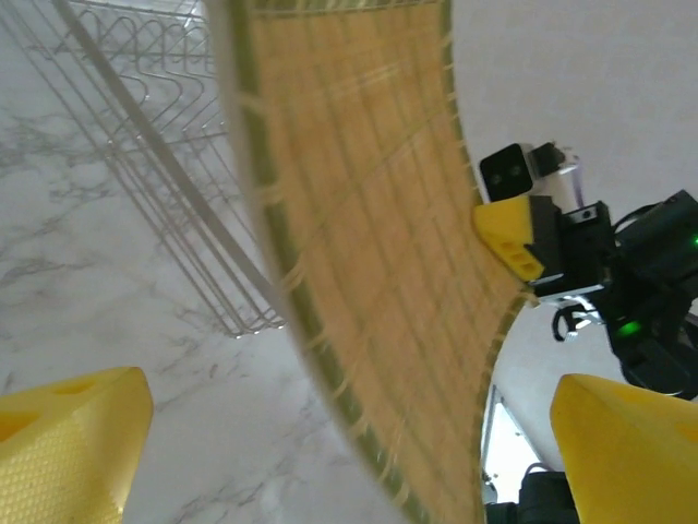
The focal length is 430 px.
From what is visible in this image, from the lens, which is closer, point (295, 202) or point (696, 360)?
point (295, 202)

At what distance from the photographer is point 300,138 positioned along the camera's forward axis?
117 millimetres

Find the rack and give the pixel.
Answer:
[164,142]

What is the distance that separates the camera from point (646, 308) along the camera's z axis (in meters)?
0.335

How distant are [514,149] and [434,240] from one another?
176 mm

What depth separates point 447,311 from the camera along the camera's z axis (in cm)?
21.5

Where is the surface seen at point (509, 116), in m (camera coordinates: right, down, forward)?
(0.245, -0.217, 0.642)

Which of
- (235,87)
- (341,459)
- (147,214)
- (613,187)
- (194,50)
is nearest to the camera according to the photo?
(235,87)

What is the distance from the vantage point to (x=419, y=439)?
0.519 feet

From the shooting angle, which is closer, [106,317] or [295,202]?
[295,202]

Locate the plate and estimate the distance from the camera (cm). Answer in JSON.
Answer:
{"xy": [371, 252], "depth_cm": 15.5}

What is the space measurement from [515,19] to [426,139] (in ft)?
1.643

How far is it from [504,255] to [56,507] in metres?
0.259

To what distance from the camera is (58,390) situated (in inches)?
3.14

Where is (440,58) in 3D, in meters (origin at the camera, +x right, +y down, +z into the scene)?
(0.051, -0.111, 0.233)

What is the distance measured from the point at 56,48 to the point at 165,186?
0.160 m

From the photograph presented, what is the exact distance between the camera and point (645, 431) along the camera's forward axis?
67 mm

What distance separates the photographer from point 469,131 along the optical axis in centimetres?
67.3

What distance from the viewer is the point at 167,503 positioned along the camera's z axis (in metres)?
0.303
